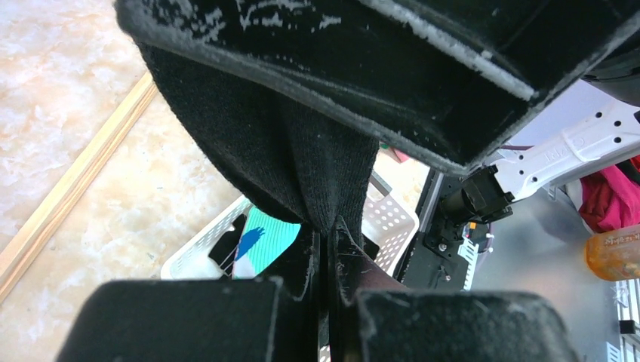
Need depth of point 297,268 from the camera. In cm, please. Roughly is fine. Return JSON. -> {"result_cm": 9}
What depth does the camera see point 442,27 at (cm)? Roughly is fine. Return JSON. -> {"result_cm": 6}
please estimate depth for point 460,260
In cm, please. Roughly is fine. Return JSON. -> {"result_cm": 59}
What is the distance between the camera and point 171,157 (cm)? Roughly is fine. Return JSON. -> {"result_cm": 46}
